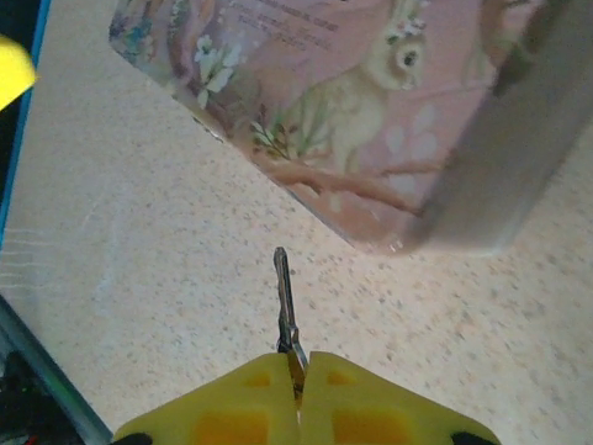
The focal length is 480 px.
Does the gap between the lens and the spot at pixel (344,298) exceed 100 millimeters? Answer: yep
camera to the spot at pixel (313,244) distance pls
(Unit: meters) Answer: 0.27 meters
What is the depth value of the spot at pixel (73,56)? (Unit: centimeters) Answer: 57 centimeters
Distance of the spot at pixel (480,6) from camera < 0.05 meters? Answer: nope
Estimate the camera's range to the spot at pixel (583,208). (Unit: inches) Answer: 7 inches
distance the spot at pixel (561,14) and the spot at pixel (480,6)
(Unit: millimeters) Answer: 21 millimeters
